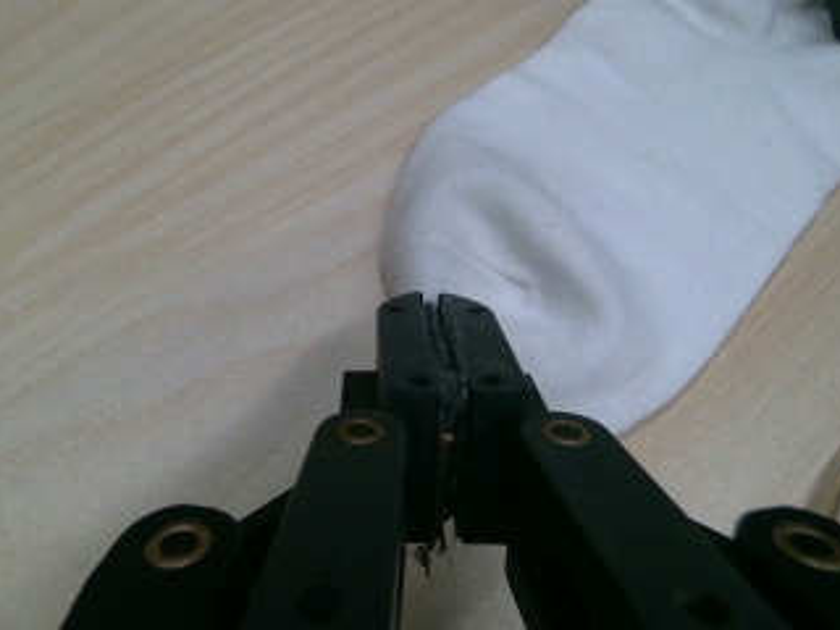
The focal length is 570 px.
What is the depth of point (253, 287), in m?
0.119
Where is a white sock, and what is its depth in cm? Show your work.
Position in the image: (618, 185)
Edge pixels: (534, 52), (768, 274)
Size in the image = sqrt((768 - 534)^2 + (274 - 52)^2) = 323 px
True size ≈ 8.2 cm
Depth = focal length * true size / size in the image = 570 * 8.2 / 323 = 14.5 cm
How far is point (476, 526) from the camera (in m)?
0.076
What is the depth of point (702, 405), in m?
0.117
